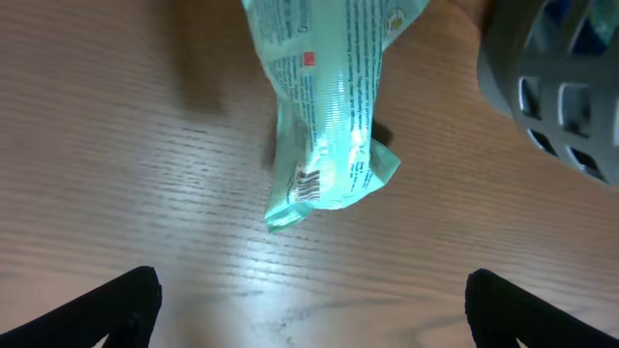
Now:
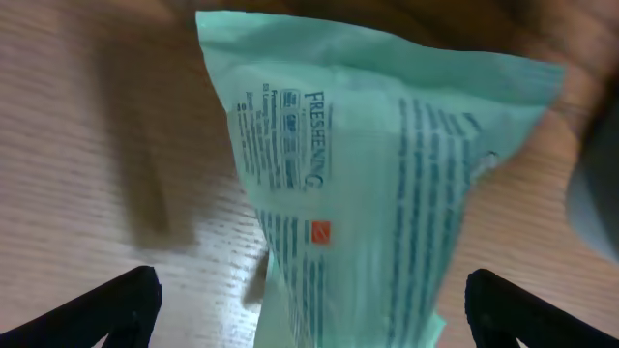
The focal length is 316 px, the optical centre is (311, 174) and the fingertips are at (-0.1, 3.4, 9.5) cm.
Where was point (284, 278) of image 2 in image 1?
[290, 95]
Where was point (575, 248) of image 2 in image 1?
[490, 115]
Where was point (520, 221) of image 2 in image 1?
[447, 92]
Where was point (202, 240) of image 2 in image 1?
[231, 114]
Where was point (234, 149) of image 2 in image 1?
[254, 28]
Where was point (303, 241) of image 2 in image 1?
[299, 66]
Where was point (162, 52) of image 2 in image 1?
out of view
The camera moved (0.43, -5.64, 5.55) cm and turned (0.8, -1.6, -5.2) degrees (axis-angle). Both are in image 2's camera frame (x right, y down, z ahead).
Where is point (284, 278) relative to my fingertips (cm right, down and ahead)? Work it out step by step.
Same point in image 1: (290, 95)
Lens distortion: small
Corrected for the turn = (290, 95) rotated by (-0.8, 1.6, 5.2) degrees = (306, 99)
Disparity in y = 99 - 278 = -179 px
Pixels from centre = 99 - 174 = -75 px
Depth = (focal length * move down - pixels from centre * move ahead) / disparity = (316 * (-5.64) - (-75) * 5.55) / (-179) = (-1782.24 - (-416.25)) / (-179) = -1365.99 / (-179) = 7.6 cm
Right of the camera = (x - centre x) * depth / focal length = (284 - 311) * 7.6 / 316 = -0.6 cm
Down from the camera = (y - centre y) * depth / focal length = (278 - 174) * 7.6 / 316 = 2.5 cm
From the fingertips = (right, down, depth) - fingertips = (-0.6, 2.5, 7.6) - (-0.1, 3.4, 9.5) = (-0.5, -0.9, -1.9) cm
If I closed now, would that point be between the fingertips? maybe
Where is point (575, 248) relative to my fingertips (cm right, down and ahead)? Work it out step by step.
Same point in image 1: (490, 115)
Lens distortion: small
Corrected for the turn = (490, 115) rotated by (-0.8, 1.6, 5.2) degrees = (506, 136)
Disparity in y = 136 - 248 = -112 px
Pixels from centre = 136 - 174 = -38 px
Depth = (focal length * move down - pixels from centre * move ahead) / disparity = (316 * (-5.64) - (-38) * 5.55) / (-112) = (-1782.24 - (-210.9)) / (-112) = -1571.34 / (-112) = 14.0 cm
Right of the camera: about 11.9 cm
Down from the camera: about 3.4 cm
From the fingertips = (right, down, depth) - fingertips = (11.9, 3.4, 14.0) - (-0.1, 3.4, 9.5) = (12.0, 0.0, 4.5) cm
If I closed now, would that point be between the fingertips? no
